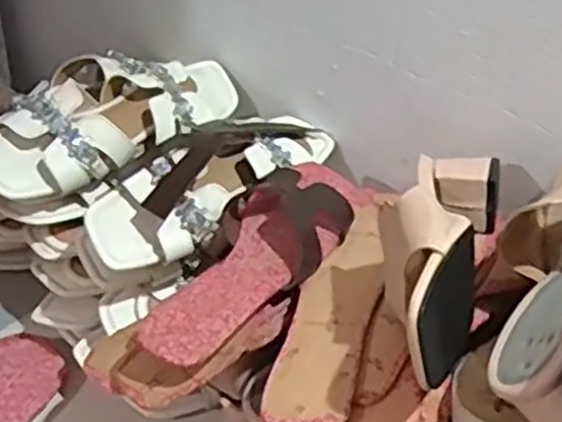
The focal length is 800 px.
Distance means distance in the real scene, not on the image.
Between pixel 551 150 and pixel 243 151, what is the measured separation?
0.855 feet

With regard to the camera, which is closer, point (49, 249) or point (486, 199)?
point (486, 199)

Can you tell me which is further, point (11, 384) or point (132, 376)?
point (11, 384)

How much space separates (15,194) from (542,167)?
1.467 ft

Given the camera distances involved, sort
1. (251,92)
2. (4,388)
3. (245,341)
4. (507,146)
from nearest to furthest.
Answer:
(245,341) → (507,146) → (4,388) → (251,92)

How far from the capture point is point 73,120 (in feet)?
2.285

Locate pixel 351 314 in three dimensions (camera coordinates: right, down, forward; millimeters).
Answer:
(50, 73, 577)

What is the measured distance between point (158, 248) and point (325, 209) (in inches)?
5.46

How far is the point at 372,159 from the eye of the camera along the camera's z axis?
0.766m

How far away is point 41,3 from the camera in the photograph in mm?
1175

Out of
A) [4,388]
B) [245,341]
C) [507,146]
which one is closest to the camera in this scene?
[245,341]

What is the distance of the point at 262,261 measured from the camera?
625 mm

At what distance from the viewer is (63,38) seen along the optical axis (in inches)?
48.52

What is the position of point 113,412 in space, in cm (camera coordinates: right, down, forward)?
(-15.0, 17.9, 73.2)

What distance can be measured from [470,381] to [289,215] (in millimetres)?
191

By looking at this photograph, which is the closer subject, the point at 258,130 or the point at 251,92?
the point at 258,130

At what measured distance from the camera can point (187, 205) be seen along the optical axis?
0.651 m

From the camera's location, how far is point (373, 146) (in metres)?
0.755

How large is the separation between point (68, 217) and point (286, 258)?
0.716 ft

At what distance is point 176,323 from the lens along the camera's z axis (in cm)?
57.3

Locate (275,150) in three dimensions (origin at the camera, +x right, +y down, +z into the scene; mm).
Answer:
(-5, -55, 726)

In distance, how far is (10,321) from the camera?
798 mm

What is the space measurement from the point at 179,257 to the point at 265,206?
0.269 feet
